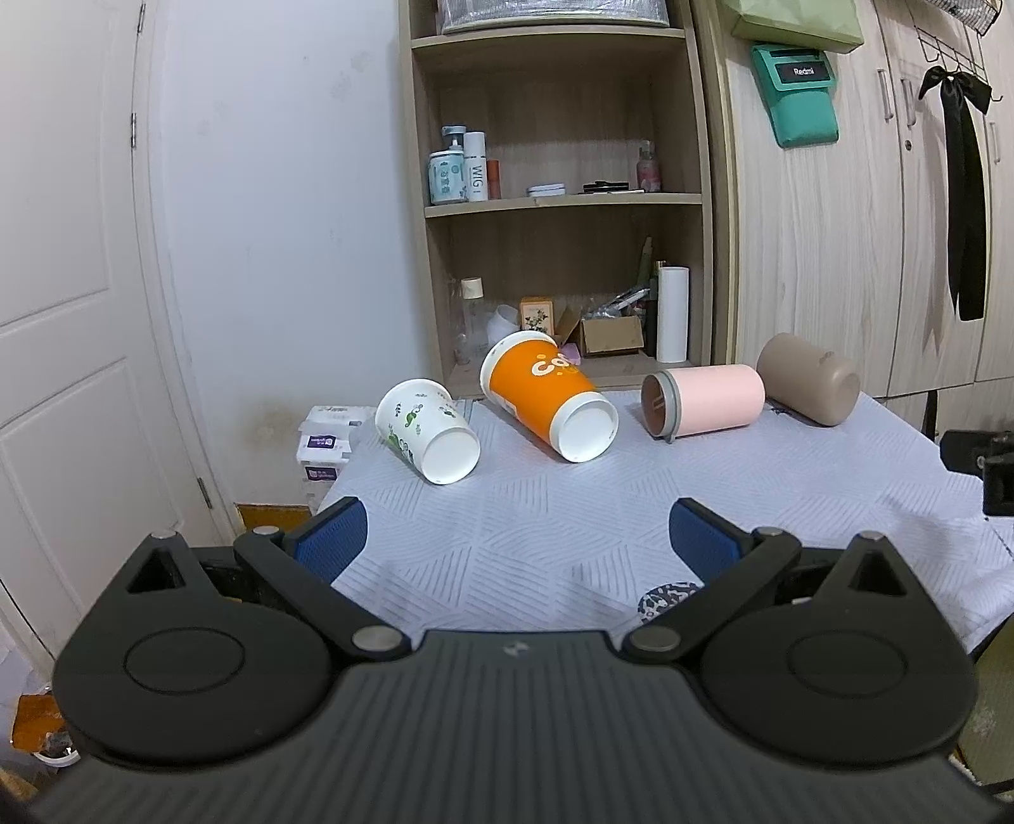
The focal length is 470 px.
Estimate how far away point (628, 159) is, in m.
0.927
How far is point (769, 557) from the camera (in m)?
0.079
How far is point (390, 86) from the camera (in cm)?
94.6
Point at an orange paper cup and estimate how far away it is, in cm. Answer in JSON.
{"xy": [526, 376], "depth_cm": 42.7}
